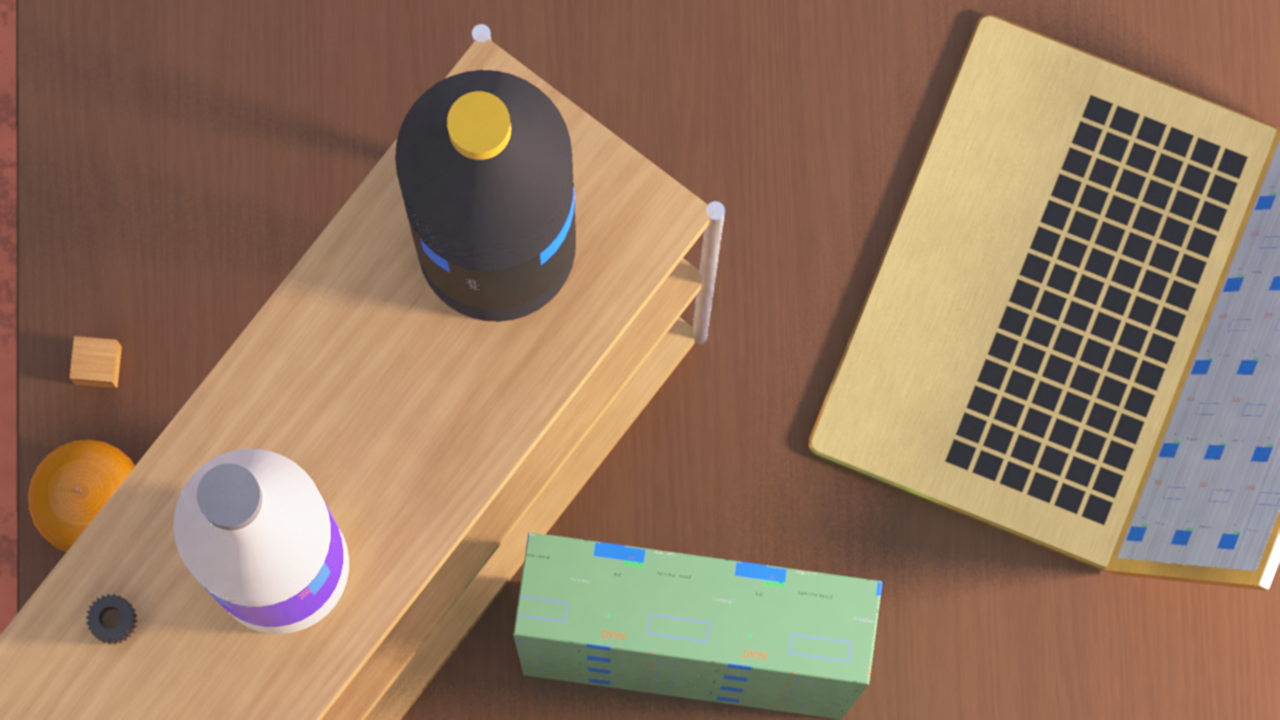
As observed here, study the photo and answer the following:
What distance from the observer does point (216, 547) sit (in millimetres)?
2023

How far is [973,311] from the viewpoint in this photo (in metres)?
2.695

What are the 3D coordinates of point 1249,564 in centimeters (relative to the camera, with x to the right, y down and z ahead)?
(37.0, 12.4, 250.9)

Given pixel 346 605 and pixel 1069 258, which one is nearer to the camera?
pixel 346 605

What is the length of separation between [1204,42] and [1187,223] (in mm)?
126

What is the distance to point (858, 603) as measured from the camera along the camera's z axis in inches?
94.18

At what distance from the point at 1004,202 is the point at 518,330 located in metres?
0.540

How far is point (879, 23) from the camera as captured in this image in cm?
273.8

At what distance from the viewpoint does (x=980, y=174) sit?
271.0cm

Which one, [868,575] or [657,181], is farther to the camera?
[868,575]

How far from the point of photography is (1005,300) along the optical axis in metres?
2.697

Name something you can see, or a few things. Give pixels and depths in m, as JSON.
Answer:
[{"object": "bottle", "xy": [261, 540], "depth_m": 2.016}, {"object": "gear", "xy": [121, 628], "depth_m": 2.227}]

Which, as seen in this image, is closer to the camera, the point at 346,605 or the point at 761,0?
the point at 346,605

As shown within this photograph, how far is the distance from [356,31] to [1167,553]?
63.5 centimetres

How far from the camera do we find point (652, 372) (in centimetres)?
268.2

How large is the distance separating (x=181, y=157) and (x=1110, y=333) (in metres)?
0.621

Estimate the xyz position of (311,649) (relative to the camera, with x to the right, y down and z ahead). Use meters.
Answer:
(-0.178, 0.157, 2.242)

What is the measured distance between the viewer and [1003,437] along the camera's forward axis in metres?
2.681
